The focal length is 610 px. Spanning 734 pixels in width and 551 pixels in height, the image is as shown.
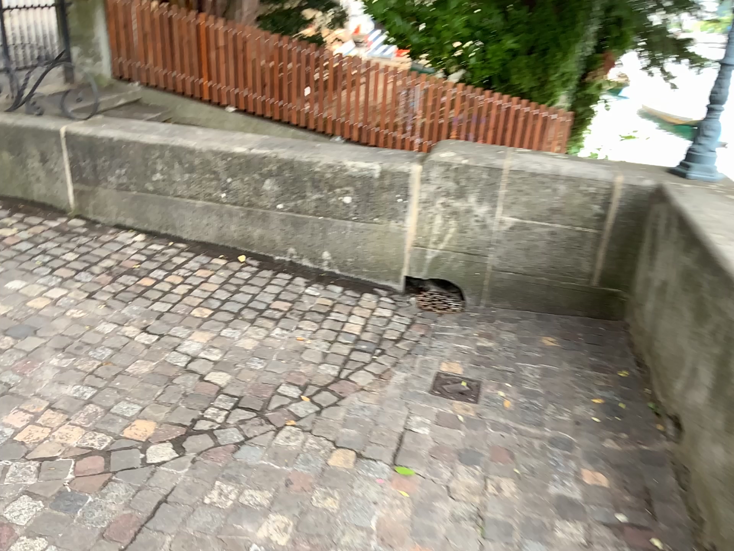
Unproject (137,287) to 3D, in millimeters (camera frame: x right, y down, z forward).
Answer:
(-1136, 57, 3092)

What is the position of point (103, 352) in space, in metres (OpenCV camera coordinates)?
(-1.07, 0.32, 2.53)

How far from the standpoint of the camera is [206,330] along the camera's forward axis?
282 cm

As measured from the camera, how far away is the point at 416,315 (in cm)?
325

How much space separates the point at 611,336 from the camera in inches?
124

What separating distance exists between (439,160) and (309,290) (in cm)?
99

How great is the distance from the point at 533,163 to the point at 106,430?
7.70 feet

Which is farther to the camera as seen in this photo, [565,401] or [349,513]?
[565,401]

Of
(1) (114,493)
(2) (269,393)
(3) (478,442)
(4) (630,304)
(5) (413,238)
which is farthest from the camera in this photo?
(5) (413,238)

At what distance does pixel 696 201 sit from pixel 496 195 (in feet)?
3.13

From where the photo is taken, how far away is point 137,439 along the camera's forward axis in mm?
2080

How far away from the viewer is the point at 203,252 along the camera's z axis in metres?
3.60

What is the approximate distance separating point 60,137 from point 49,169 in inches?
8.8

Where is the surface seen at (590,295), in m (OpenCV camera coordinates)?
(1.25, 0.11, 3.32)

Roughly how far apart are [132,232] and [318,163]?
49.9 inches

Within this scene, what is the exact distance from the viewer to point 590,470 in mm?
2129

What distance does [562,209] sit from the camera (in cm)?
317

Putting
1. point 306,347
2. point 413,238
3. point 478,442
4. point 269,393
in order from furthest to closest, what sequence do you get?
point 413,238 > point 306,347 > point 269,393 > point 478,442

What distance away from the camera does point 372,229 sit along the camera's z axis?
11.3 feet

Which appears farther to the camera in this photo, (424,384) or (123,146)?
(123,146)

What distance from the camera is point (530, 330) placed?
317 cm

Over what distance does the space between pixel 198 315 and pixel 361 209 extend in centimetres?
109

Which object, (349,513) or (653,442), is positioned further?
(653,442)
